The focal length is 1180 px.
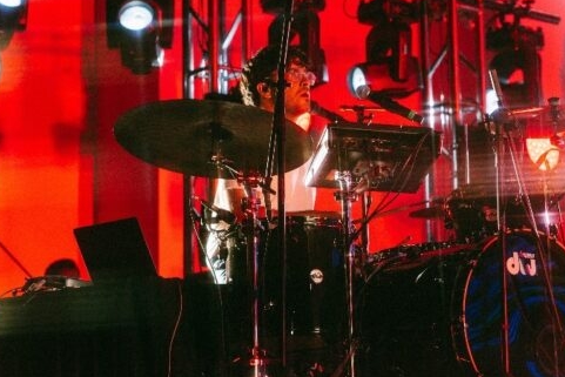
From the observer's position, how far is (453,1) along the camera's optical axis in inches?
321

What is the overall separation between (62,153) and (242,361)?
13.6ft

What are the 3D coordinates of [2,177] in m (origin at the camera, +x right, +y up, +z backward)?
(-1.87, 0.07, -8.05)

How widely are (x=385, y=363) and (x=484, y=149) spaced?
107cm

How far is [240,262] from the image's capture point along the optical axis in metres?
5.08

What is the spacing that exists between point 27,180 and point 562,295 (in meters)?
4.18

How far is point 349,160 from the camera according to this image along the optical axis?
4900mm

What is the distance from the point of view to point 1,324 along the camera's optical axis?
521cm

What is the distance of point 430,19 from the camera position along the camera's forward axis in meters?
8.23

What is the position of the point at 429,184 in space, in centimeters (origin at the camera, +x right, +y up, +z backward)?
(98, 2, -786)

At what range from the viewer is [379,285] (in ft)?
17.3

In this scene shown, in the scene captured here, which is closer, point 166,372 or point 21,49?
point 166,372

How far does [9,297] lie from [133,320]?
2.59ft

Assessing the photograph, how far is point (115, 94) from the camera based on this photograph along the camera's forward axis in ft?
27.5

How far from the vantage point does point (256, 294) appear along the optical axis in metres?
4.46

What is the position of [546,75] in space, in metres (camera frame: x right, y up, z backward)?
(1.97, 0.84, -8.76)

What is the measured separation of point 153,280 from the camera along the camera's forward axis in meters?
4.74

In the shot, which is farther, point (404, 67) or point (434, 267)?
point (404, 67)

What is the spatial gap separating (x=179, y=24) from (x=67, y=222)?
159 centimetres

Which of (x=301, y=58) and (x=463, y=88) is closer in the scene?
(x=301, y=58)

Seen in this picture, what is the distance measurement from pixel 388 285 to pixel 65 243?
362 cm
